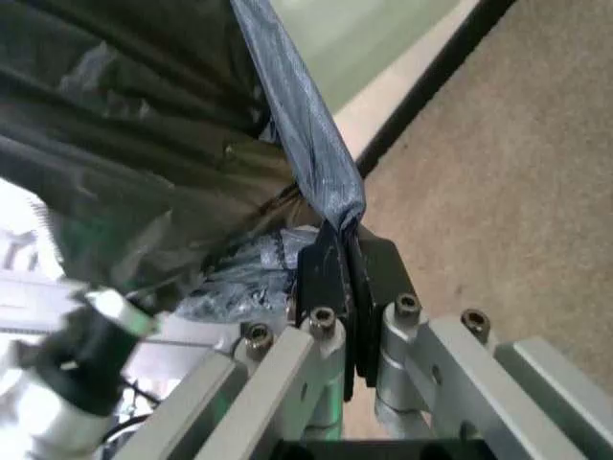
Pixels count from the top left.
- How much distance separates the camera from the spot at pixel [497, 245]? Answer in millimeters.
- 495 mm
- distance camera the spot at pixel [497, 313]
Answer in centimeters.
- 47.9 cm
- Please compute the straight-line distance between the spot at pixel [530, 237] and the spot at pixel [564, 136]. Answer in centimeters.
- 11.5 cm
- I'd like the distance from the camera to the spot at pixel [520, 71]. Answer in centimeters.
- 50.4 cm
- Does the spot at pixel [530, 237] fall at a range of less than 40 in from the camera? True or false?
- true
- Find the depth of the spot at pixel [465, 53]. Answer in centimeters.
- 59.0 cm
